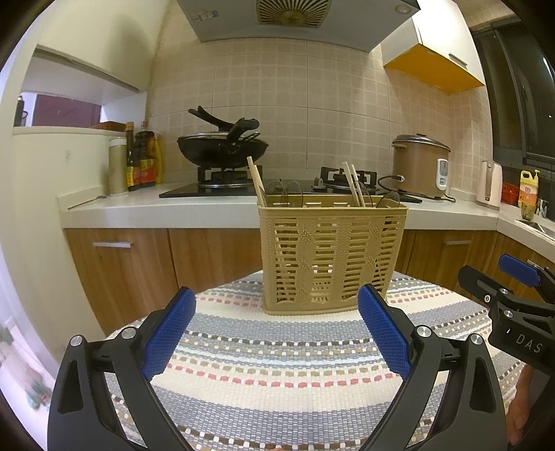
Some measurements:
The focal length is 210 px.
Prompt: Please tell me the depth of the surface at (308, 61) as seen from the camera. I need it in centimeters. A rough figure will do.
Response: 81

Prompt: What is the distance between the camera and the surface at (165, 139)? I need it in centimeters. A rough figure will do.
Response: 88

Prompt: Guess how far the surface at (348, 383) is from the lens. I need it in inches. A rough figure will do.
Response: 6

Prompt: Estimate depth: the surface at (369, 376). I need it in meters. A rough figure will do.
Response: 0.17

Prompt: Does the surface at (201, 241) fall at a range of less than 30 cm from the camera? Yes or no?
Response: No.

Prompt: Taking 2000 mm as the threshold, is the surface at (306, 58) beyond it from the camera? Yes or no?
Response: No.

